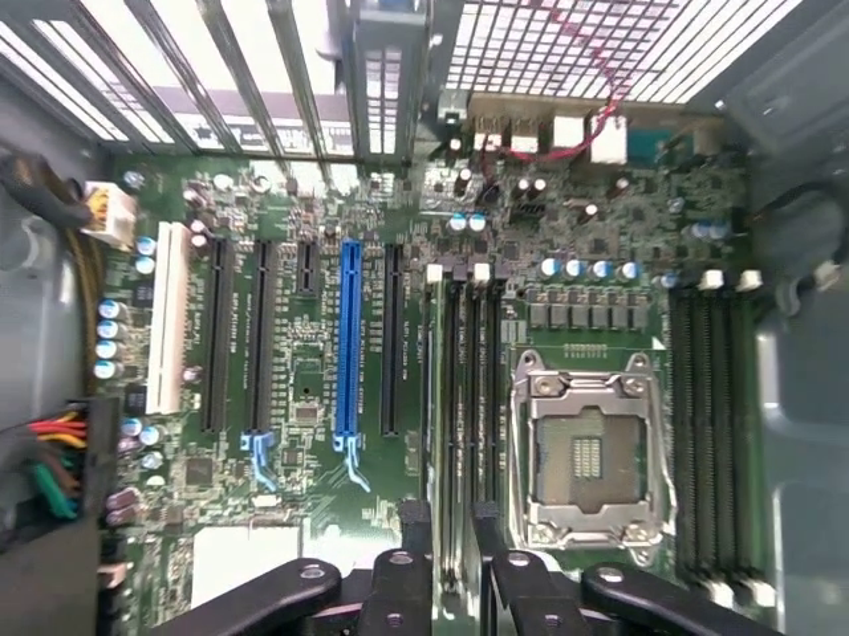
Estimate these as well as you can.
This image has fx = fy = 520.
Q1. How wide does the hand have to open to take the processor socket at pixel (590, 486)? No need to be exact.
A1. About 3 inches

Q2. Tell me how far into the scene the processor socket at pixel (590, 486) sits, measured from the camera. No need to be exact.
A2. About 10 inches

